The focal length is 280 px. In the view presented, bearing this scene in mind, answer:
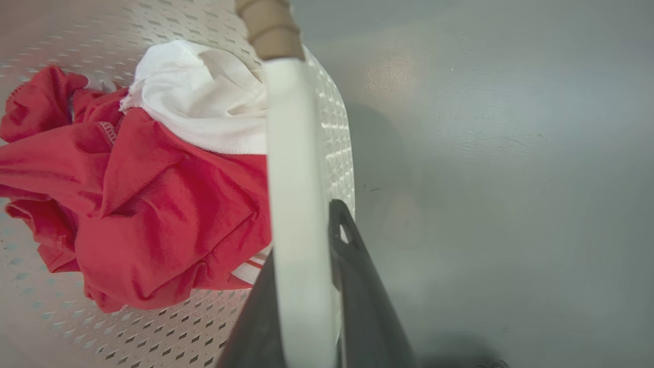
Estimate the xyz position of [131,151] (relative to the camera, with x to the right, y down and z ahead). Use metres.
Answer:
(-0.119, -0.020, 0.170)

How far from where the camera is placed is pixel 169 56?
0.186m

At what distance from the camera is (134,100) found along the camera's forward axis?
0.187 m

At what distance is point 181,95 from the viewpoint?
18.3 cm

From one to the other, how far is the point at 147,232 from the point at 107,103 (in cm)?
9.5

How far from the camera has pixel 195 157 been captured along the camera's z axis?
7.34 inches

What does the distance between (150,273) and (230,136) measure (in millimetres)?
99

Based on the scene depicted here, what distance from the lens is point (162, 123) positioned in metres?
0.182

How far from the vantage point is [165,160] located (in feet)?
0.587

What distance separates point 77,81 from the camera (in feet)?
0.666

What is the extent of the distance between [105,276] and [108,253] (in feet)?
0.059

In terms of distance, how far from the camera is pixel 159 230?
0.175m

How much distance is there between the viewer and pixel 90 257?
0.559 feet

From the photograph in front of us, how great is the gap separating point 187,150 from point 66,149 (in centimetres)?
6.9

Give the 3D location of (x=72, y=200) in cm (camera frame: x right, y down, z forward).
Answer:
(-15.6, 1.0, 16.6)

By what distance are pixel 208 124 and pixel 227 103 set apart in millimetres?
24

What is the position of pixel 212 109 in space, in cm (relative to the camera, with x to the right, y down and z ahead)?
(-7.7, -4.9, 18.8)

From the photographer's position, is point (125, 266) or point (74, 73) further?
point (74, 73)

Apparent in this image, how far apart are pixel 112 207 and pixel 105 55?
11.5 centimetres
